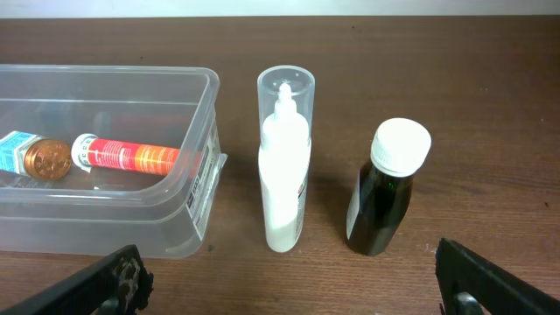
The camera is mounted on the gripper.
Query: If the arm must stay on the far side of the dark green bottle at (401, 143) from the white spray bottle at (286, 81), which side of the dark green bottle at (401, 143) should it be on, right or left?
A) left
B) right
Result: B
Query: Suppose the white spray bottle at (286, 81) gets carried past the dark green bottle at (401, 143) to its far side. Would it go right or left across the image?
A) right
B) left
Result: A
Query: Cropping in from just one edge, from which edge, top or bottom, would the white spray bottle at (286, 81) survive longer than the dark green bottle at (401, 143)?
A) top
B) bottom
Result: B
